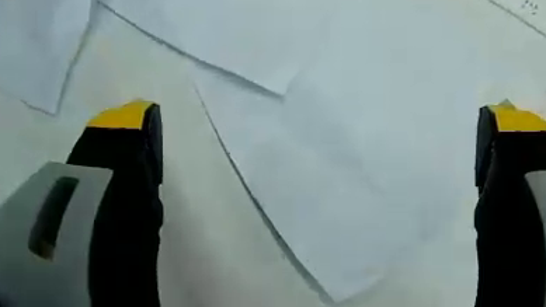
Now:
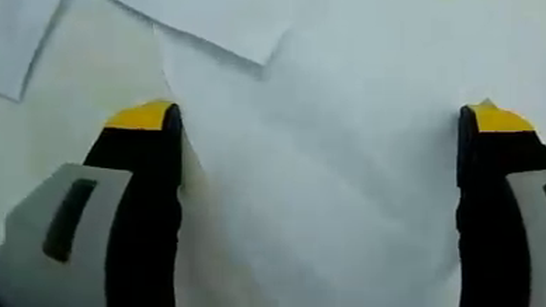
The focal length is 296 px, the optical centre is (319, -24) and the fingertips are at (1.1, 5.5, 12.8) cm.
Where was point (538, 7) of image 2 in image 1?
[501, 48]
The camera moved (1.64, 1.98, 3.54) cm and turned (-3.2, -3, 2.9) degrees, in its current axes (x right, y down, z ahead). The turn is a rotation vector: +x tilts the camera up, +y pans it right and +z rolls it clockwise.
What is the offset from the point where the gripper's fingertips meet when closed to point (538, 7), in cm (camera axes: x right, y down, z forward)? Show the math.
In image 1: (501, 48)
Lens distortion: too large to triangulate
Estimated depth ≈ 16.5 cm
Right of the camera ≈ 15.4 cm
Down from the camera ≈ 2.2 cm
Offset = (right, down, depth) - fingertips = (15.4, 2.2, 16.5) - (1.1, 5.5, 12.8) = (14.3, -3.3, 3.7) cm
Would closing now pinch that exact spot? no
